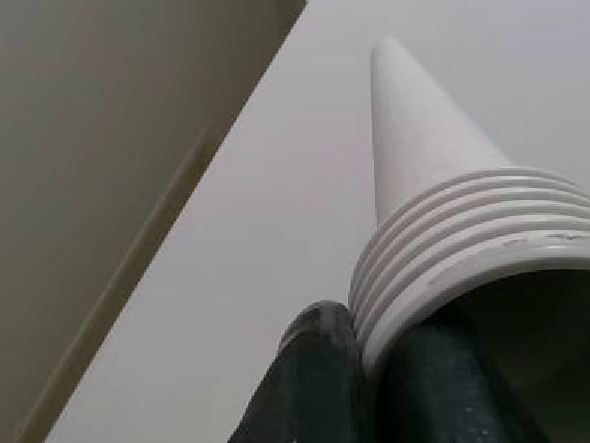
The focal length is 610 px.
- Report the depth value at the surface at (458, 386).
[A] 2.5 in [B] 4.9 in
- [A]
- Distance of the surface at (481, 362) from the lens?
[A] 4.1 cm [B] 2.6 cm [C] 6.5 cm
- [C]
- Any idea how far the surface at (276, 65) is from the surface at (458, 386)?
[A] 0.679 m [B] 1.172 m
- [A]
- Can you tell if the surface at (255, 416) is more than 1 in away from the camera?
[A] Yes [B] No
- [A]
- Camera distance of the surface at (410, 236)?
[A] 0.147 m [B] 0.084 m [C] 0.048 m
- [B]
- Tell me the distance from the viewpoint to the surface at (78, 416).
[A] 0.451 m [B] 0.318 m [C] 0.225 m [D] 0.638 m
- [D]
